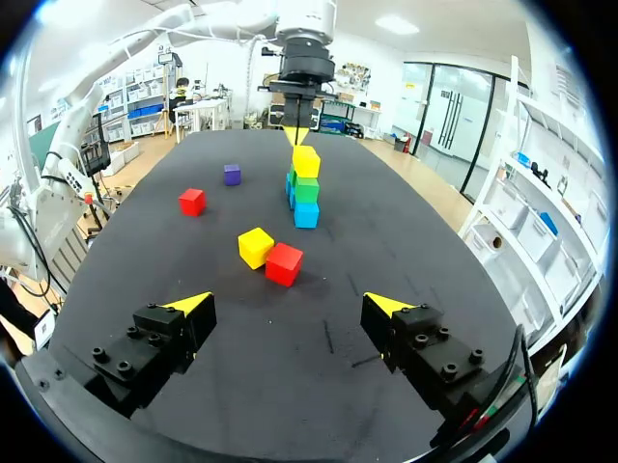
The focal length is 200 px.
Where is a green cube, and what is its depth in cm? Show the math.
Pixel: (307, 187)
Edges: (305, 203), (308, 179)
Size in pixels = √((308 − 305)² + (203 − 179)²) = 24 px
Real size ≈ 3.4 cm
Depth = focal length × real size / size in pixels = 200 × 3.4 / 24 = 28.3 cm
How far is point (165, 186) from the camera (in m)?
0.348
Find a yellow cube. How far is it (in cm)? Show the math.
Pixel: (256, 243)
Edges: (242, 258), (267, 234)
Size in pixels = √((267 − 242)² + (258 − 234)²) = 35 px
Real size ≈ 4.0 cm
Depth = focal length × real size / size in pixels = 200 × 4.0 / 35 = 22.9 cm
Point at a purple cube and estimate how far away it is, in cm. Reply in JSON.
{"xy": [233, 169], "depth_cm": 36.0}
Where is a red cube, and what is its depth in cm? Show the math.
Pixel: (284, 260)
Edges: (275, 282), (290, 247)
Size in pixels = √((290 − 275)² + (282 − 247)²) = 38 px
Real size ≈ 4.1 cm
Depth = focal length × real size / size in pixels = 200 × 4.1 / 38 = 21.6 cm
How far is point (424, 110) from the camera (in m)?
3.305
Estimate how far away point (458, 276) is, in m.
0.242
